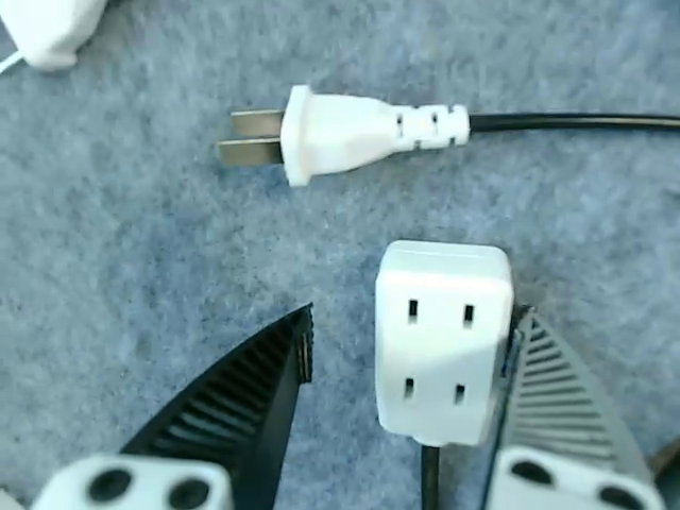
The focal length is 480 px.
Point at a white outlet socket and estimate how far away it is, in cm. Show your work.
Position in the image: (442, 352)
Endpoints: (375, 340), (505, 349)
Apparent span = √((505 - 375)² + (349 - 340)²) = 130 px
Real span ≈ 3.4 cm
Depth = focal length × real span / apparent span = 480 × 3.4 / 130 = 12.6 cm
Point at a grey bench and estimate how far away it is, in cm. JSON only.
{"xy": [128, 243], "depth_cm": 16.4}
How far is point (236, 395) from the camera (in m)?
0.10
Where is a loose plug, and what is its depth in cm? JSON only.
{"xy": [341, 132], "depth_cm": 12.0}
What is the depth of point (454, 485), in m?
0.16
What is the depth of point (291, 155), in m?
0.12
